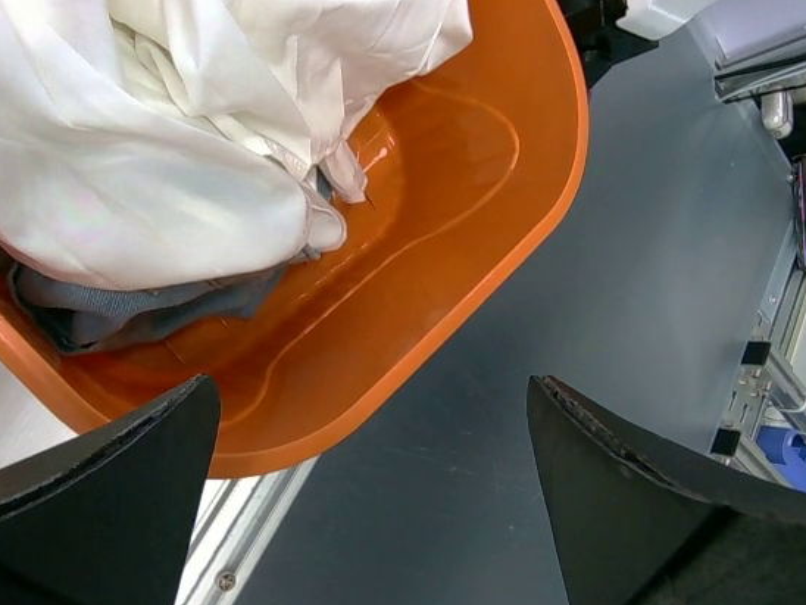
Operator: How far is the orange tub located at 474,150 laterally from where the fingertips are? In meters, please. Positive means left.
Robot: -0.050
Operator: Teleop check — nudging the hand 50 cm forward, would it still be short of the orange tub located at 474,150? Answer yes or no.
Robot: no
